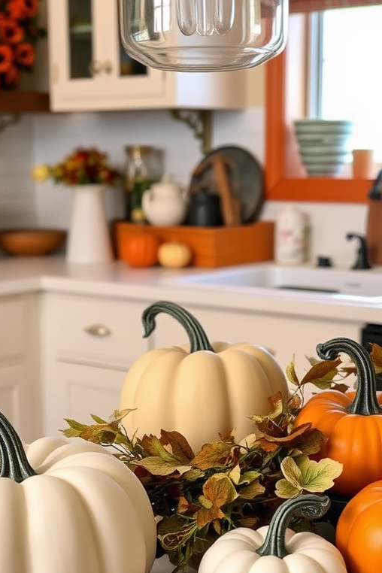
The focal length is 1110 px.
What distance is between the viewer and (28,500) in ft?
3.13

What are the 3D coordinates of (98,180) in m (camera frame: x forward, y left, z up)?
(4.05, 0.33, 0.38)

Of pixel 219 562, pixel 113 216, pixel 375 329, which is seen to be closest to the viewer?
pixel 219 562

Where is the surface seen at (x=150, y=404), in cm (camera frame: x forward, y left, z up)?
(122, 5, -13)

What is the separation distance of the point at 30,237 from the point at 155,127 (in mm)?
622

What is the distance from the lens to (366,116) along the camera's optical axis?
3.86 metres

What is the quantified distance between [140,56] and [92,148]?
3051 millimetres

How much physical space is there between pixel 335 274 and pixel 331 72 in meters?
0.76

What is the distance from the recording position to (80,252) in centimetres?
401

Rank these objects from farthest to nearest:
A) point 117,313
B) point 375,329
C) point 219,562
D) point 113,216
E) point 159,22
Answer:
point 113,216
point 117,313
point 375,329
point 159,22
point 219,562

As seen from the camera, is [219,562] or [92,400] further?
[92,400]

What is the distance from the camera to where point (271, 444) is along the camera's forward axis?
3.51ft

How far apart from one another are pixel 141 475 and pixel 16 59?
3305 millimetres

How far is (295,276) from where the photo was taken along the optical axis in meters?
3.77

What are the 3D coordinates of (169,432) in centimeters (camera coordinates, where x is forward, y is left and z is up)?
(110, 2, -15)

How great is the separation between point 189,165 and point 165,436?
10.1ft

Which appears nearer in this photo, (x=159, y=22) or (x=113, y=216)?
(x=159, y=22)

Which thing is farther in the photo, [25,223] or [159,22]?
[25,223]

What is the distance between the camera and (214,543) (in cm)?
102

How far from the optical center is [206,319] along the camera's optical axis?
322 cm

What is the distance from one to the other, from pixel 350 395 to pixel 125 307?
2201mm

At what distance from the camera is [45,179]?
4.10m

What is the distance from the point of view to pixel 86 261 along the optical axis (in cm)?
400
